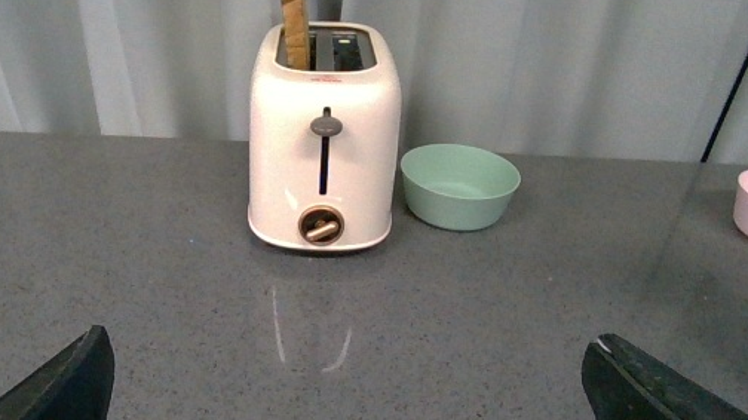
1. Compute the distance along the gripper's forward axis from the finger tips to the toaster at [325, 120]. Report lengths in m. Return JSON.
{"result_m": 0.353}
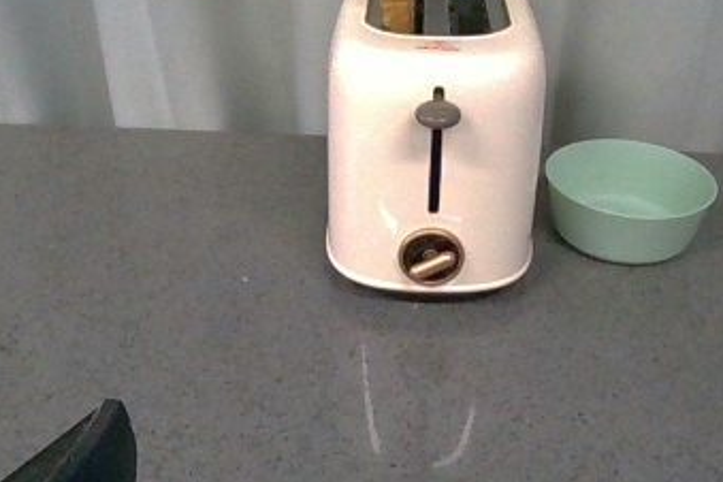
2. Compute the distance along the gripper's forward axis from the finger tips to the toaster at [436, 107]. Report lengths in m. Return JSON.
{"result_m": 0.352}
